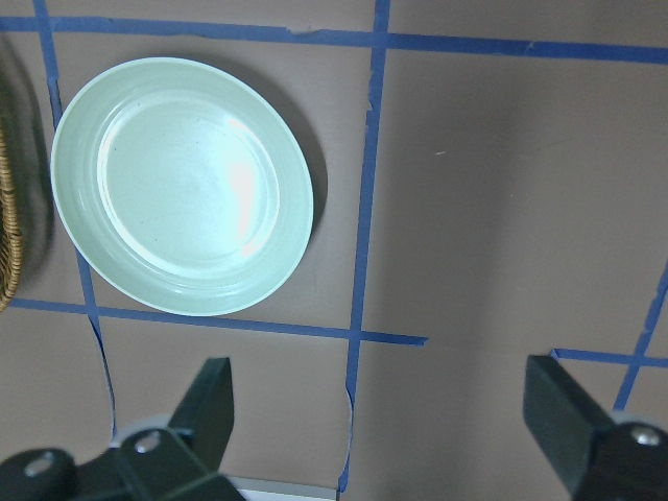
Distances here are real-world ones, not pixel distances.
The point at (141, 233) is how far from the point at (645, 98)?
38.5cm.
Measure how far the point at (143, 70) and the point at (351, 454) are from each other.
38.8cm.
Camera-to-point at (339, 307) range?
41.6cm.
In this picture, how far from the camera is the point at (141, 233)?
39.7cm.
What distance is the point at (143, 70) from the camera at?
33.2cm.
What's the z-distance of the point at (645, 98) from the camera?
32.9cm.
Tell me how far into the scene the point at (103, 334) sits, measured from the camera.
45.0cm.
The point at (351, 454) — depth?
48.4cm.
